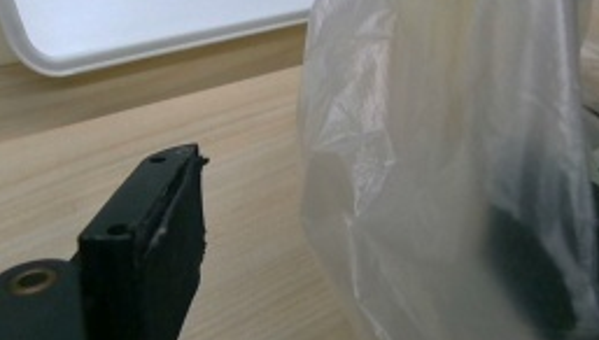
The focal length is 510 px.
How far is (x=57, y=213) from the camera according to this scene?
17.1 centimetres

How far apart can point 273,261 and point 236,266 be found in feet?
0.04

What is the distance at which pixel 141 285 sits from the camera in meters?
0.07

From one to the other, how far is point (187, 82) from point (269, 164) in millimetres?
52

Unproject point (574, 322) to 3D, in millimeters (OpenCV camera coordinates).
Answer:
(40, 22, 73)

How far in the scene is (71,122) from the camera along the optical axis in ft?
0.63

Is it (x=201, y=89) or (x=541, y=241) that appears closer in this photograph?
(x=541, y=241)

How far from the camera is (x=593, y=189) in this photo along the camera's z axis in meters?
0.07

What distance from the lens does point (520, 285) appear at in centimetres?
7.8

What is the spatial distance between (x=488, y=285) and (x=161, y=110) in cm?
15.7

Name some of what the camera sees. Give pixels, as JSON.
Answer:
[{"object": "plastic film", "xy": [462, 152]}]

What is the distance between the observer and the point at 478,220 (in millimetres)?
82

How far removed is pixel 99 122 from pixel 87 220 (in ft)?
0.14

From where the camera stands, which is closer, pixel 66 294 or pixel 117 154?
pixel 66 294

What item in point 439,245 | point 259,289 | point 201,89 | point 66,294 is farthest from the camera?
point 201,89

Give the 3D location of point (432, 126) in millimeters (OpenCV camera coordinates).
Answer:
(24, -8, 91)

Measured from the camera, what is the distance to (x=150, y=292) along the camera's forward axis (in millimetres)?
74

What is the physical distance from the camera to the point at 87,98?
20.0cm
